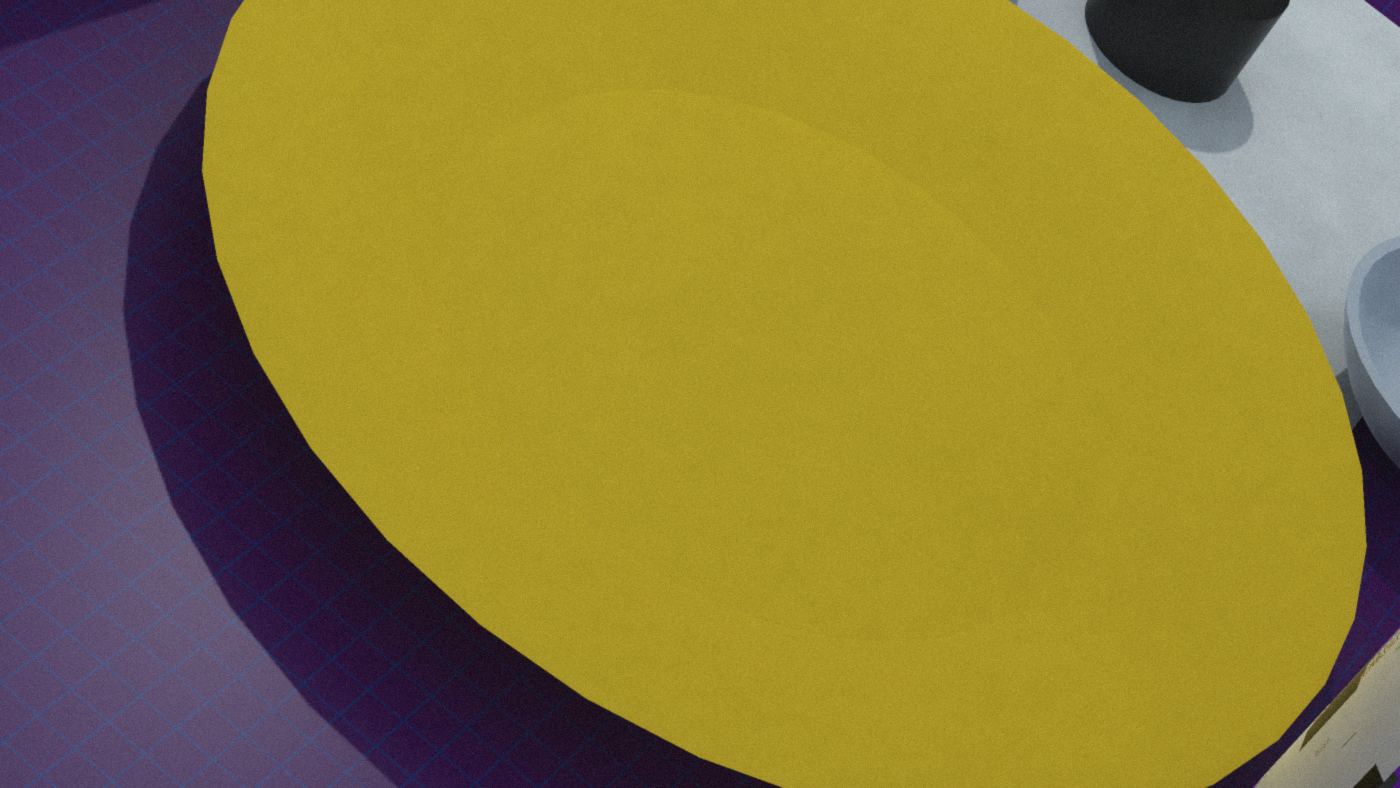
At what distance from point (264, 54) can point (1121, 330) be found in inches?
7.92

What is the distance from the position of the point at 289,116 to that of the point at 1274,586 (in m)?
0.22

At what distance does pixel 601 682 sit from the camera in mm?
578

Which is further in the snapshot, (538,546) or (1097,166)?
(1097,166)

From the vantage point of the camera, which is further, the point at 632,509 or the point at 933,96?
the point at 933,96

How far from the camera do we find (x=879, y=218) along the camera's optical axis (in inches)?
28.48

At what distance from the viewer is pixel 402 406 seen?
61.6cm

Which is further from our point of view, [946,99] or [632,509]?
[946,99]

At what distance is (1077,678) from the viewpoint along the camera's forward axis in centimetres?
64.5

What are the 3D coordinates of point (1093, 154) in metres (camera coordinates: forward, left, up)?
(0.750, -0.090, 0.055)

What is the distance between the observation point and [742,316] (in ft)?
2.24

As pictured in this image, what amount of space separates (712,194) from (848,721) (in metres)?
0.14

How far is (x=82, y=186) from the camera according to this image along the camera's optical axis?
637mm

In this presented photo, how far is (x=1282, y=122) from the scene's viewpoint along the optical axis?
0.82m

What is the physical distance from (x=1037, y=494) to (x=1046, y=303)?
0.193 feet

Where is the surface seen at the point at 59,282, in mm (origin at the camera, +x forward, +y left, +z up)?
(618, 120, 21)

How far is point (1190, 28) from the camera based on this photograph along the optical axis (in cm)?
79.1
